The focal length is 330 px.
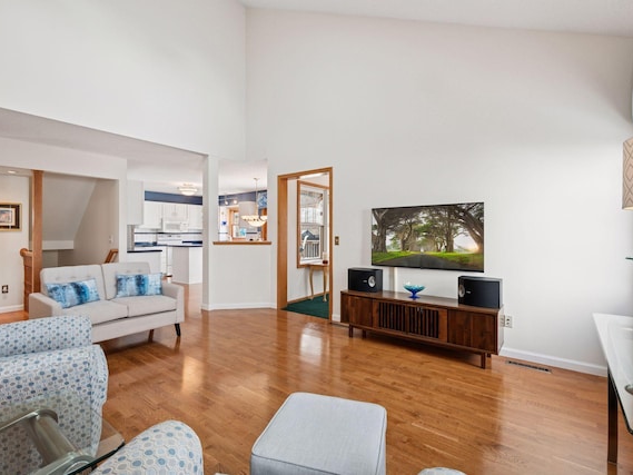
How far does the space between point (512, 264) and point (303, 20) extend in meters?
4.22

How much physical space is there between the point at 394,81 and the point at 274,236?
2.70m

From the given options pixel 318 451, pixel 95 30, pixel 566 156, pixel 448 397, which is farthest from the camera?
pixel 95 30

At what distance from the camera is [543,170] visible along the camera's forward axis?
2964 millimetres

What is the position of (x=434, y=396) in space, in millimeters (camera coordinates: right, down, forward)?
(854, 1154, 2395)

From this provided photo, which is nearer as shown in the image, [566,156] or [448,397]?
[448,397]

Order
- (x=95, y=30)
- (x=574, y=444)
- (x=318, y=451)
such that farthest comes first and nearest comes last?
1. (x=95, y=30)
2. (x=574, y=444)
3. (x=318, y=451)

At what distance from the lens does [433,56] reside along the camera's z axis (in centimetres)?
354

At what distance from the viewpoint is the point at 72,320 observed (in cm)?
225

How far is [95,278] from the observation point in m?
3.49

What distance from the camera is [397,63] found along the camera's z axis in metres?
3.79

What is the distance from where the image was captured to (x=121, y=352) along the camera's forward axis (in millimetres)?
3252

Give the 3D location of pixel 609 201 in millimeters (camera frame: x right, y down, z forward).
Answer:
(2381, -290, 2701)

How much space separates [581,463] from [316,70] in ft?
15.4

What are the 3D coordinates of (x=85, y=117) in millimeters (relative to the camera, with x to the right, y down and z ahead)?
(-2543, -1319, 3590)

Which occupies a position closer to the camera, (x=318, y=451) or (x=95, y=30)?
(x=318, y=451)

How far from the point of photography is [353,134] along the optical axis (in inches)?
165

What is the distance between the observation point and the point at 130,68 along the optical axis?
12.9 ft

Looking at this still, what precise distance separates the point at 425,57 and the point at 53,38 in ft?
12.7

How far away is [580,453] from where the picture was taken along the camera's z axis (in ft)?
5.91

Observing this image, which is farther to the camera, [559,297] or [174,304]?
[174,304]

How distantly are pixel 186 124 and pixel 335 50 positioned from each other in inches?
89.4

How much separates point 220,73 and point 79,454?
5.13m
